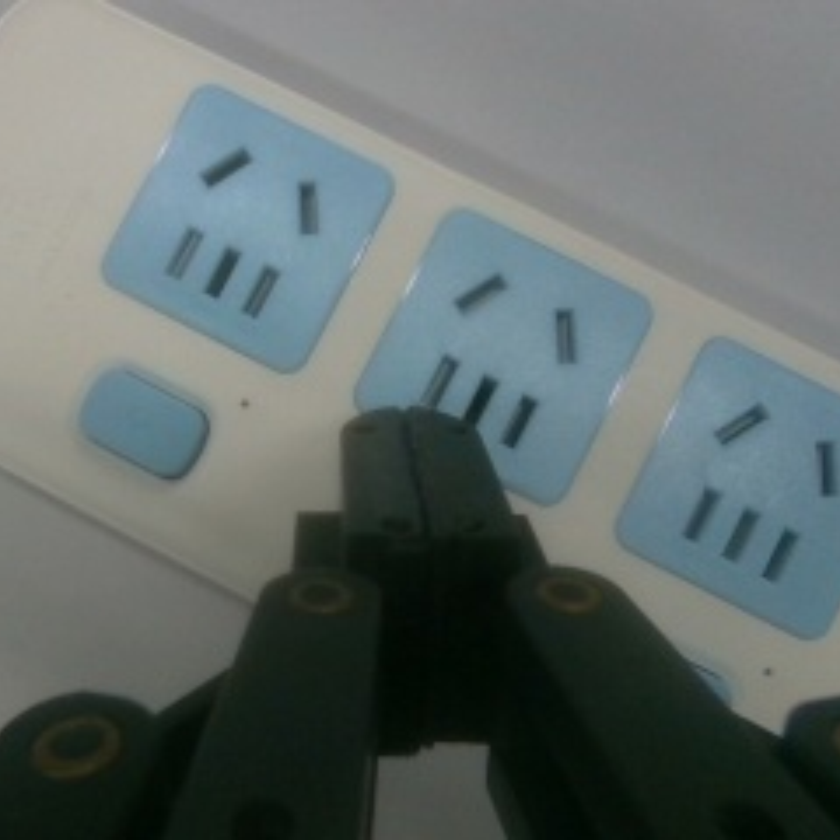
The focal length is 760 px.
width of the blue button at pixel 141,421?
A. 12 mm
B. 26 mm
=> A
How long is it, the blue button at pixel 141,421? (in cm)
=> 1.8 cm.
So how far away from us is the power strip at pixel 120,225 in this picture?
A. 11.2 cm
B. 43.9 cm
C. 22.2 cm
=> A
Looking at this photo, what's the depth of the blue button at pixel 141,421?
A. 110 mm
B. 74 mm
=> A
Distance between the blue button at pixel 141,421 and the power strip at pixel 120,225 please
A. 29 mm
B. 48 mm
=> A
